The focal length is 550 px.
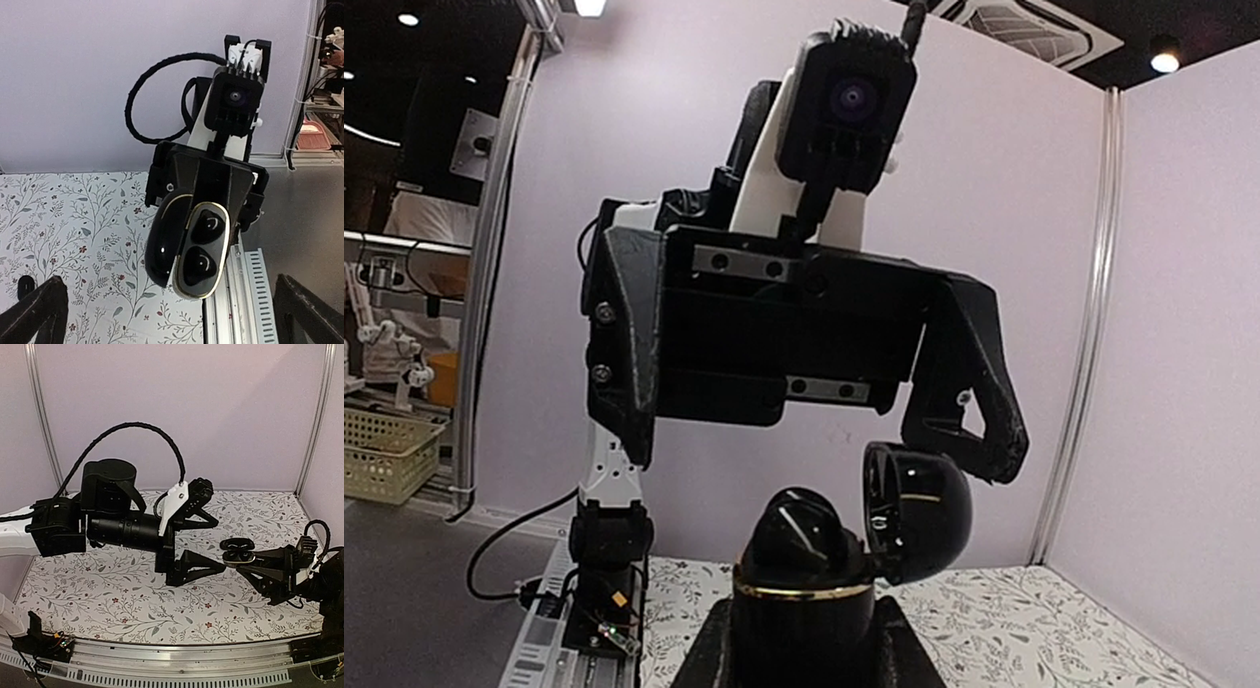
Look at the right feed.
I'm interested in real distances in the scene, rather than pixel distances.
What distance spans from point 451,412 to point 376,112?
4215mm

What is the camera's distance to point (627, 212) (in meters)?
0.48

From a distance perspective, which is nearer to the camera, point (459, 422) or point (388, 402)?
point (459, 422)

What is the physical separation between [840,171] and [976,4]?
283.8 cm

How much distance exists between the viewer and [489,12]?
2.91 m

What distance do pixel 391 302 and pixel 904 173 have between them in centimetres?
87.0

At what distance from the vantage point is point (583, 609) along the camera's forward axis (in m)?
0.52

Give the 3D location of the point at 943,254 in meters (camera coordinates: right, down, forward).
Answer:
(0.225, -0.142, 0.846)

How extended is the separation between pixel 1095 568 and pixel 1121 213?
25.36 inches

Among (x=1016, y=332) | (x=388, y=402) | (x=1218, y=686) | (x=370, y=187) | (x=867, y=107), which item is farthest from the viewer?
(x=370, y=187)

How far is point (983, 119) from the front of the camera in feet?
2.75

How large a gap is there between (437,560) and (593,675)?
28.6 centimetres

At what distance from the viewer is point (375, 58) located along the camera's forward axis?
3.08 meters

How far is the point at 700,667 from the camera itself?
66mm

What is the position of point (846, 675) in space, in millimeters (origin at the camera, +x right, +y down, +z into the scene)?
(7, 49, 70)

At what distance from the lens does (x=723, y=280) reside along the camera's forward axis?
0.19m

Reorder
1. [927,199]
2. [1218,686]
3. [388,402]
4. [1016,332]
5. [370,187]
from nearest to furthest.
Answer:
[1218,686] → [927,199] → [1016,332] → [388,402] → [370,187]

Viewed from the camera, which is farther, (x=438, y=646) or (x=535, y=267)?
(x=535, y=267)

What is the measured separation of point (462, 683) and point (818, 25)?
0.97 m

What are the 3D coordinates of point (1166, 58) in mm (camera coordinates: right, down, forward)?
(1921, -1497, 2152)

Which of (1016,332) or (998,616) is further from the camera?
(1016,332)

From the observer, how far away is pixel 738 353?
198mm

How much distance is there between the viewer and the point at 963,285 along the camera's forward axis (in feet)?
0.61
